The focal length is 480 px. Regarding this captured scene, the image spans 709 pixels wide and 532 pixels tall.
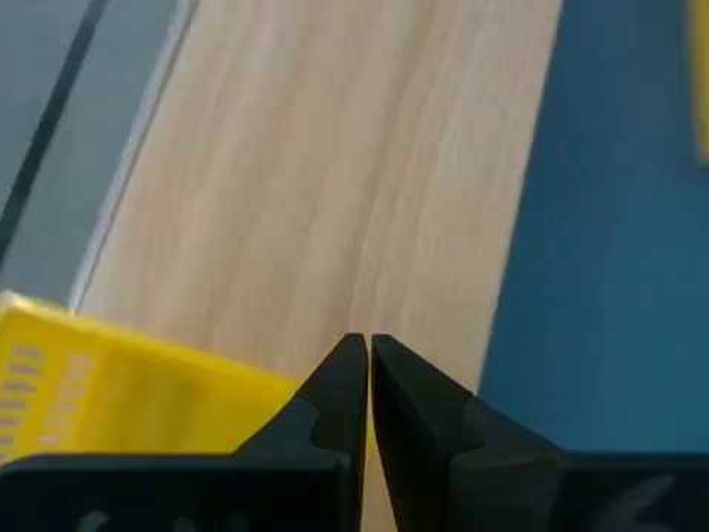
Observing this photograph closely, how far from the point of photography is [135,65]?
1.422m

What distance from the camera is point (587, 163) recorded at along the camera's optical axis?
0.863 feet

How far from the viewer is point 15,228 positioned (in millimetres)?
1331

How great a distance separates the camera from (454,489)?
0.057m

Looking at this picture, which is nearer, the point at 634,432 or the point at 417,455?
the point at 417,455

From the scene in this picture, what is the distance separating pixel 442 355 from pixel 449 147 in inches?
3.93

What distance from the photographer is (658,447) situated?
22.4cm

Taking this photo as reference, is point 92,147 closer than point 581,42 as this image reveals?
No

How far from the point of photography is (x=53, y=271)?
126.7 centimetres

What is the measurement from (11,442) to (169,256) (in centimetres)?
10.4

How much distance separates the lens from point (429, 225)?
0.745ft

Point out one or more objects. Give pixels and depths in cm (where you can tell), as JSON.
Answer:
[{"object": "yellow basket", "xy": [101, 407], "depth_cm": 19.9}, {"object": "wooden shelf", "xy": [336, 176]}]

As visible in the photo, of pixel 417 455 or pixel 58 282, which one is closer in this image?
pixel 417 455

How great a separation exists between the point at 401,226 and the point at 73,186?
55.44 inches

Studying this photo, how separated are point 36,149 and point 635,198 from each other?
1.618m

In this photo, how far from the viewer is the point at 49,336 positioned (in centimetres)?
18.3

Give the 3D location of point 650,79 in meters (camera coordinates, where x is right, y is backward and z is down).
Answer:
(0.160, -0.269, -0.102)

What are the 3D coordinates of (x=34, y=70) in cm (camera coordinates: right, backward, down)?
(-104.4, -148.7, -63.9)
